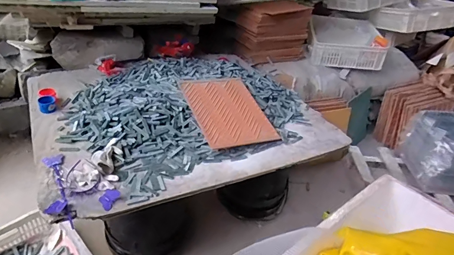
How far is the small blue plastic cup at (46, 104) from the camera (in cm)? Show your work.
Opposite edges: (38, 104), (56, 104)
Physical size ≈ 6.8 cm
Apparent size = 56 - 38 = 18 px
Focal length ≈ 330 px
Distance = focal length × physical size / apparent size = 330 × 6.8 / 18 = 124.7 cm
